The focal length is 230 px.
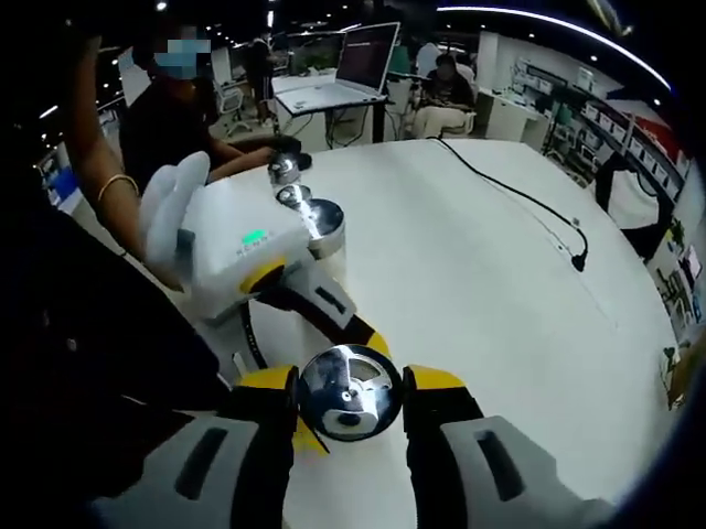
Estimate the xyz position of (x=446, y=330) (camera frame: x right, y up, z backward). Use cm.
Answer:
(11.2, -7.8, -24.6)

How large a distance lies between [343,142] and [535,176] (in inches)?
81.13

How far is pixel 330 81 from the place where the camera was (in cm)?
169.1

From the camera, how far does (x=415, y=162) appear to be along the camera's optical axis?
499 mm

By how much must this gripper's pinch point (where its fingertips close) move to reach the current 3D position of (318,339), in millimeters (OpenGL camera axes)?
(-47, -29, -115)

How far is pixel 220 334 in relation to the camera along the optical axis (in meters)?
0.12

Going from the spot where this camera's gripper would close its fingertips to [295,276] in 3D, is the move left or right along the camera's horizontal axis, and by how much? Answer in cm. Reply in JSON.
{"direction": "left", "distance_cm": 4.9}

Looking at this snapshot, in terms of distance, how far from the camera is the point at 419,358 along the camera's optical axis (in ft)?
0.74

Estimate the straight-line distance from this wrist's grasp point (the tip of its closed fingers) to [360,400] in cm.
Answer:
2.9

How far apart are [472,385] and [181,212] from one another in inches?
11.28

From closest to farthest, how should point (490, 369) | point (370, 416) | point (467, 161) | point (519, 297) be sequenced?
1. point (370, 416)
2. point (490, 369)
3. point (519, 297)
4. point (467, 161)

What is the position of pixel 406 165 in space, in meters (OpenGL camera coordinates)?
(0.128, 0.223, -0.487)

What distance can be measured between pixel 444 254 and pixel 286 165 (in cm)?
26.7

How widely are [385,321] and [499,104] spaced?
3.54 metres

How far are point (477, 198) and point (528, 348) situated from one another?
0.31m

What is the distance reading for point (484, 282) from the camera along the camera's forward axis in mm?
286

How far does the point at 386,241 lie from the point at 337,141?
2.27 metres

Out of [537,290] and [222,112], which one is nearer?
[537,290]

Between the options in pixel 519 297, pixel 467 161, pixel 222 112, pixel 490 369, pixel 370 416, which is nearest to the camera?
pixel 370 416

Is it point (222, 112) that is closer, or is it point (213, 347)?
point (213, 347)

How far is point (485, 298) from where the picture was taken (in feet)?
0.89

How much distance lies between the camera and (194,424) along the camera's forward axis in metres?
0.05

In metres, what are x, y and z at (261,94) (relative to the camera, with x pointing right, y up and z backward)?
(-1.327, 2.543, -2.611)

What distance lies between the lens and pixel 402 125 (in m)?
1.79

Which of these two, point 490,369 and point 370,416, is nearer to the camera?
point 370,416

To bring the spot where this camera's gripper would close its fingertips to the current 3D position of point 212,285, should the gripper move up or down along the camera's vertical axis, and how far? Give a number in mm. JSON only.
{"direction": "up", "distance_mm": 47}

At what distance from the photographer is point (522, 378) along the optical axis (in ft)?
0.64
